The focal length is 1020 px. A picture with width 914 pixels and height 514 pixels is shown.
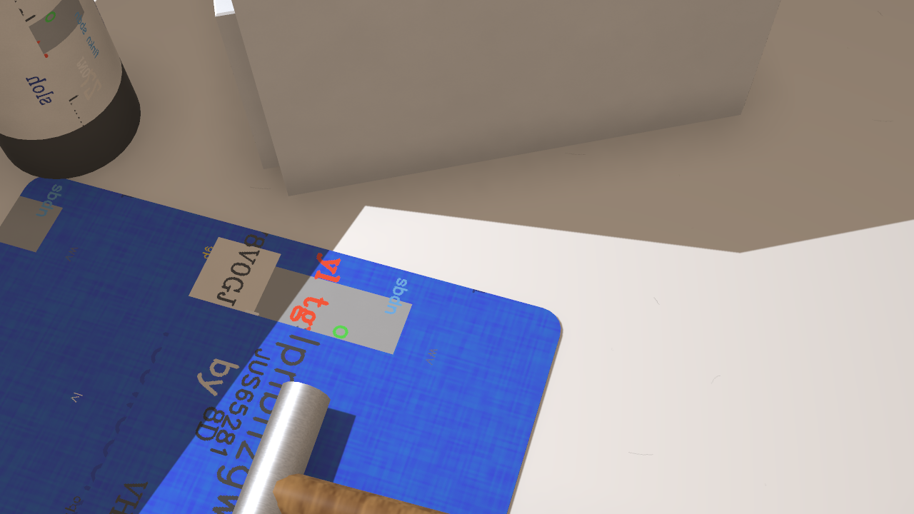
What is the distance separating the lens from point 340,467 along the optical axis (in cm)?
53.3

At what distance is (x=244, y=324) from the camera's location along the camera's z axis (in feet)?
1.893

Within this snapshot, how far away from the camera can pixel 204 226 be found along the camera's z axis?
61.1 cm

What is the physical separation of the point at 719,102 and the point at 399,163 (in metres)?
0.200

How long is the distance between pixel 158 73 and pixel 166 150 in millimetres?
64

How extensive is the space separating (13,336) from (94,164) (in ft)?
0.386

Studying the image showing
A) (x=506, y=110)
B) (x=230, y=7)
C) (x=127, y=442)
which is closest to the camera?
(x=230, y=7)

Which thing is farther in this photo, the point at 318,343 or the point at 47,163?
the point at 47,163

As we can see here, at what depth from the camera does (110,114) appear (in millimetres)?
613

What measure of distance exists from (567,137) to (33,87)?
307 millimetres

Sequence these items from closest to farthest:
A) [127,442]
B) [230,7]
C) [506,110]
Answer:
1. [230,7]
2. [127,442]
3. [506,110]

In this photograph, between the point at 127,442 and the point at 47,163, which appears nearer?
the point at 127,442

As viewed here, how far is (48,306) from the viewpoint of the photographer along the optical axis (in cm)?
58.5

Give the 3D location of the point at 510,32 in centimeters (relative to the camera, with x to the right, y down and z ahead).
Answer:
(2.8, -11.8, 53.8)

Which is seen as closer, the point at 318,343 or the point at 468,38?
the point at 468,38

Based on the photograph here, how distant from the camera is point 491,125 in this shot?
0.603 metres

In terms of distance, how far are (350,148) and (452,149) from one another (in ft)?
0.205

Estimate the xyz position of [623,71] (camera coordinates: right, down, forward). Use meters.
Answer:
(0.095, -0.106, 0.585)

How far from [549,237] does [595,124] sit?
0.078m

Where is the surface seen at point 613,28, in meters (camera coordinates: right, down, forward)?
(0.084, -0.123, 0.552)

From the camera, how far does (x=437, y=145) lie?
0.609m

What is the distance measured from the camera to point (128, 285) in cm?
59.1

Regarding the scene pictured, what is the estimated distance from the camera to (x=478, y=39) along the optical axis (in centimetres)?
53.8
